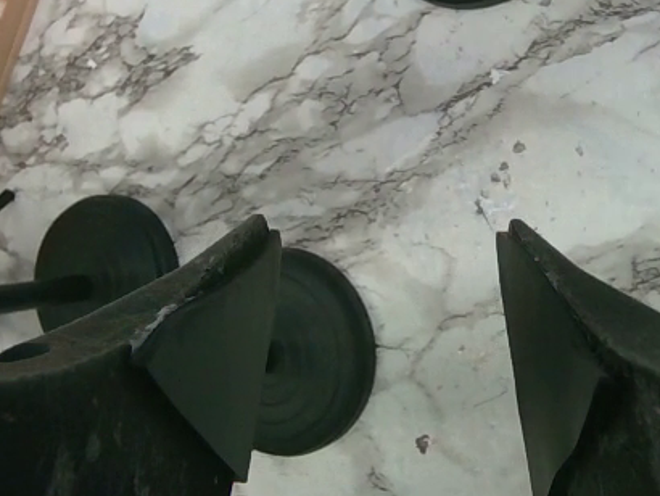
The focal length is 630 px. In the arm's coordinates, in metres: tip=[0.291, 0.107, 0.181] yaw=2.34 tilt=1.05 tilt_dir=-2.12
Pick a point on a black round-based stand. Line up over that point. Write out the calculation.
Black round-based stand: at (317, 382)
Where the gripper would land: (541, 234)
Gap right in the picture ≈ -0.116 m
Gap up in the picture ≈ -0.073 m
Picture right, in the arm's axes = (cos(yaw), sin(yaw)) = (cos(2.34), sin(2.34)) = (-0.696, 0.718)
Picture up, in the arm's axes = (-sin(yaw), cos(yaw)) = (-0.718, -0.696)
Move = gap right * picture right + gap up * picture up = -0.116 * (-0.696, 0.718) + (-0.073) * (-0.718, -0.696) = (0.133, -0.032) m
Target = tip + move = (0.291, 0.107) + (0.133, -0.032) = (0.424, 0.075) m
Distance to move = sqrt(0.133^2 + (-0.032)^2) = 0.137 m
Already lined up (within 0.02 m)? 0.137 >= 0.02, so no
